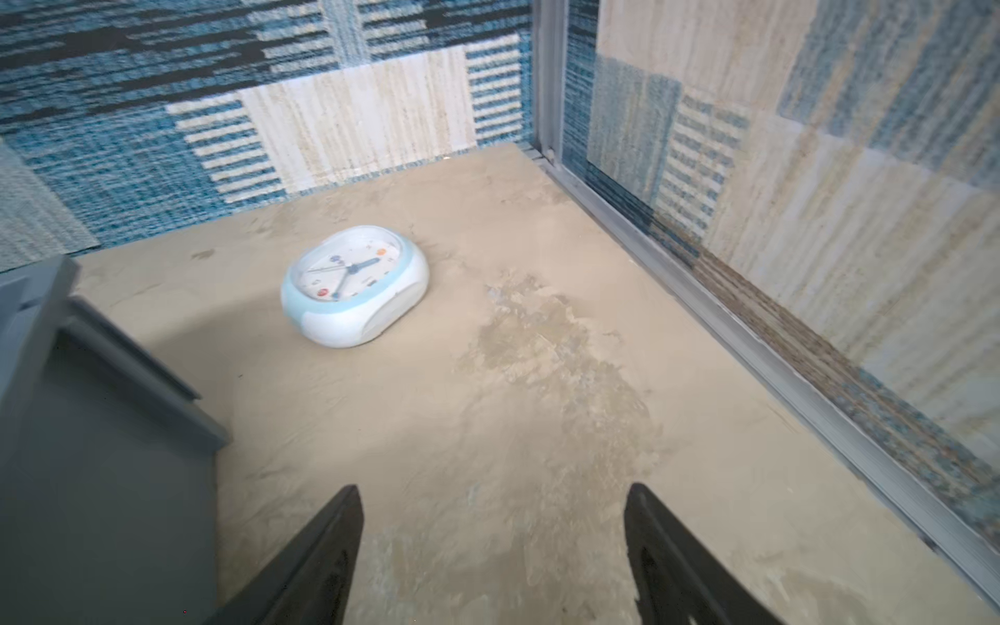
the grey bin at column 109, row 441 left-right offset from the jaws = 15.4 centimetres left
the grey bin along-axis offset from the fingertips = 3.9 centimetres
